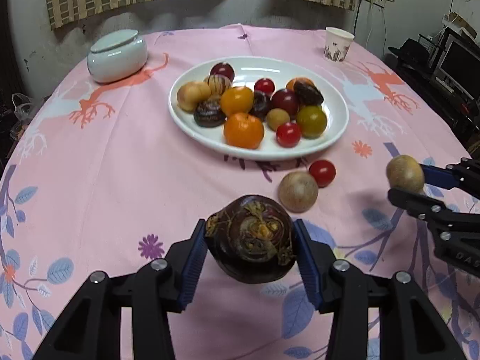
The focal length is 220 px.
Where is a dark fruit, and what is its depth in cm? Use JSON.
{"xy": [246, 236], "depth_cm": 9.6}
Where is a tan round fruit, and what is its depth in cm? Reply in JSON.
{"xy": [404, 172], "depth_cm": 14.6}
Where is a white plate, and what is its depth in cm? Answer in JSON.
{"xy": [250, 69], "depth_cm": 36.4}
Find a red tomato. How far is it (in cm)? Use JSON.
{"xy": [320, 169], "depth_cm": 22.2}
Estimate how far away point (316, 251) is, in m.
0.089
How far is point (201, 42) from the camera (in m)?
0.461
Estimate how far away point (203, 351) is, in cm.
12.3
